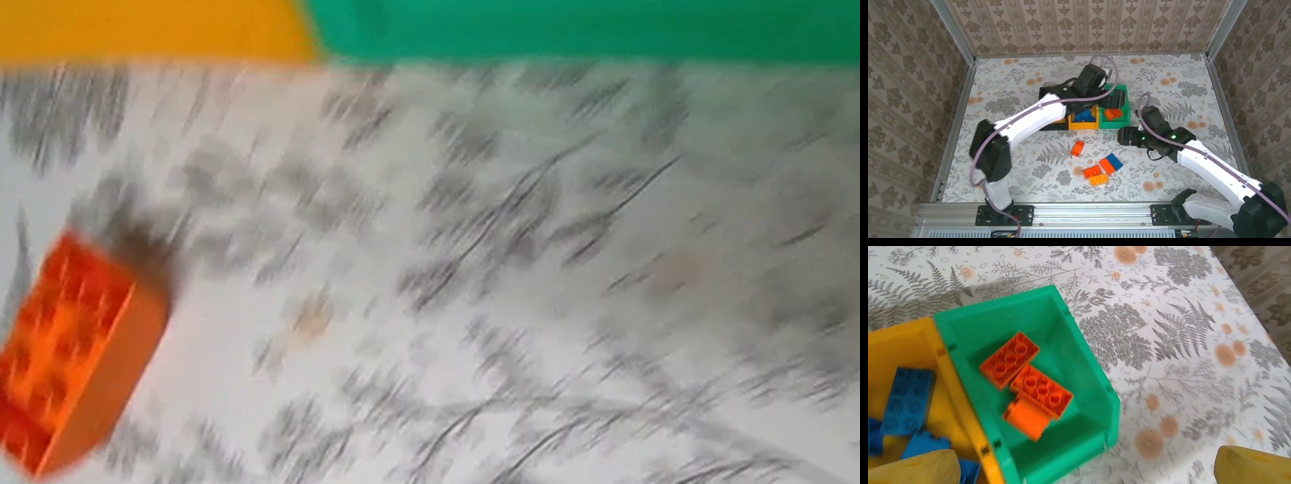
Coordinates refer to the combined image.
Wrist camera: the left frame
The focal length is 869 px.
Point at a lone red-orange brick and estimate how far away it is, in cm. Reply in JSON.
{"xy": [69, 354], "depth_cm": 23.1}
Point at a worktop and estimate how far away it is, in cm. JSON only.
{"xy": [819, 332], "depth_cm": 18.9}
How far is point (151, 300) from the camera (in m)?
0.237
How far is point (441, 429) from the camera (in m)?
0.217
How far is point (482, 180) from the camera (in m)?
0.217
